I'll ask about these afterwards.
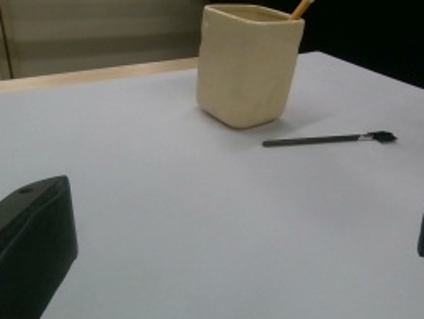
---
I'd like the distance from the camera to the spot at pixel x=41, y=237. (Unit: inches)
Close to 2.8 in.
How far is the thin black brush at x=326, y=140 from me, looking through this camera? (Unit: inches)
About 15.1 in.
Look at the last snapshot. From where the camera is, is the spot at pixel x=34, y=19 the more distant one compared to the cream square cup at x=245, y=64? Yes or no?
yes
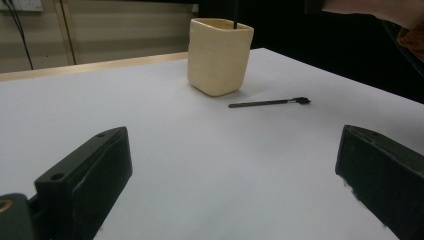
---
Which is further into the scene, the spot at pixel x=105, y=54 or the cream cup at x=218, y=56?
The spot at pixel x=105, y=54, by depth.
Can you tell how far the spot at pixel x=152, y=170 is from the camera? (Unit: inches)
8.6 in.
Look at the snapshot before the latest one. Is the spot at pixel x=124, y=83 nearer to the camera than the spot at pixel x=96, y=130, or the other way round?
The spot at pixel x=96, y=130 is closer.
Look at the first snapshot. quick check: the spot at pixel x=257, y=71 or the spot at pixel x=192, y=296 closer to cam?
the spot at pixel x=192, y=296
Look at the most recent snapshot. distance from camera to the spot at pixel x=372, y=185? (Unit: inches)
Depth: 2.6 in.
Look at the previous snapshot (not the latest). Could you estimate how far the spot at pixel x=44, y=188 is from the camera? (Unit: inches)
It's roughly 3.0 in from the lens.
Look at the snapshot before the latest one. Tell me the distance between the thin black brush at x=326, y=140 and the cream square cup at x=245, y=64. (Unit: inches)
About 4.7 in apart.
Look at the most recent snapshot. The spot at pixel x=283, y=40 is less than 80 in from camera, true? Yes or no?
yes
